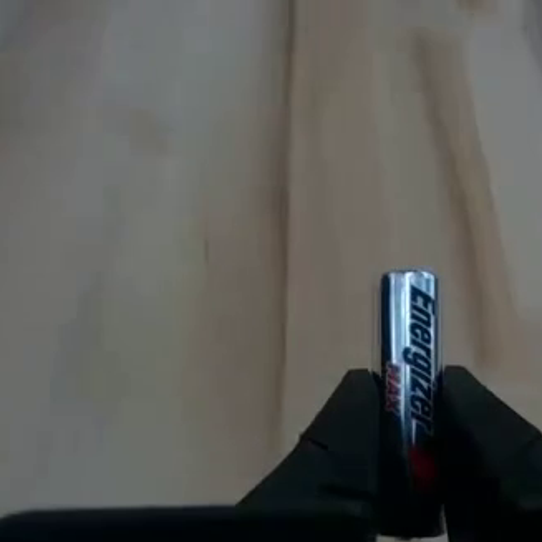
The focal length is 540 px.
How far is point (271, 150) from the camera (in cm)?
22.4
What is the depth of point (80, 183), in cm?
20.4
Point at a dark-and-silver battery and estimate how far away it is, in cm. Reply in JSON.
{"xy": [410, 309], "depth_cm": 9.7}
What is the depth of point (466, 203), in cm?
22.6
